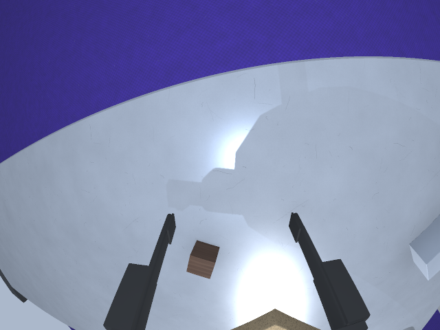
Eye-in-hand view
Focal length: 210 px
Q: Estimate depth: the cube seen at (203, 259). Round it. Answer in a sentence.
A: It's 7 in away.
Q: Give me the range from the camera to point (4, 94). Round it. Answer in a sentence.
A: Its depth is about 49 in.
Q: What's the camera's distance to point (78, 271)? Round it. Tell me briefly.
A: Looks like 10 in.
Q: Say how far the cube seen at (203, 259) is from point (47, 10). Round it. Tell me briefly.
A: approx 84 in
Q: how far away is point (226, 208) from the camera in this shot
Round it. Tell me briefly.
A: Looks like 7 in.
